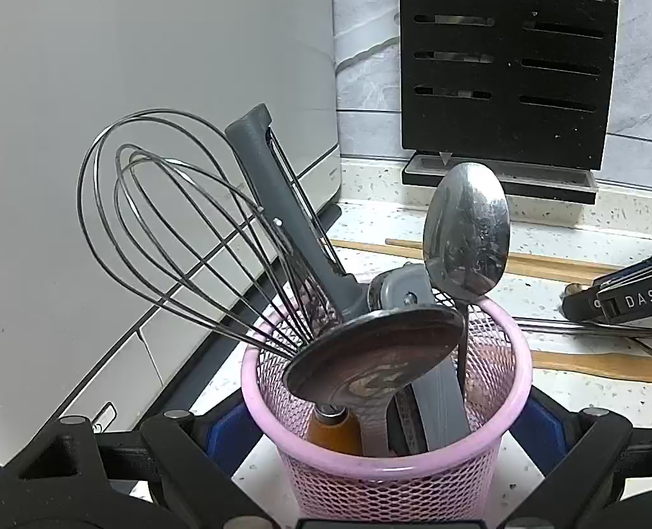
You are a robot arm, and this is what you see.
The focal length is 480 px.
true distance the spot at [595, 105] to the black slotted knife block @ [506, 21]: 90 mm
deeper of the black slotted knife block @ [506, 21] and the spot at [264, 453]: the black slotted knife block @ [506, 21]
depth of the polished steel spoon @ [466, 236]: 134 mm
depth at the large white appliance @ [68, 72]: 154 mm
